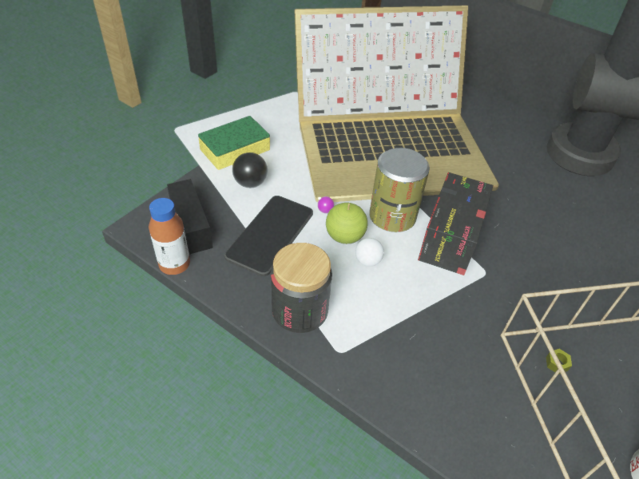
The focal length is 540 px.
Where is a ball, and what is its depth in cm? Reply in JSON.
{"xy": [249, 170], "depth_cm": 83.9}
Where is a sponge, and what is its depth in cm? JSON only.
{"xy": [233, 141], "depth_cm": 90.5}
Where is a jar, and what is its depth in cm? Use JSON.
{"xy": [300, 287], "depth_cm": 62.8}
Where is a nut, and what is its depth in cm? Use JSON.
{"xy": [562, 358], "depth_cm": 68.9}
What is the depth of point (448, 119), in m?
1.017
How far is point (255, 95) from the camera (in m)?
2.284
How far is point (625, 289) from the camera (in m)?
0.676
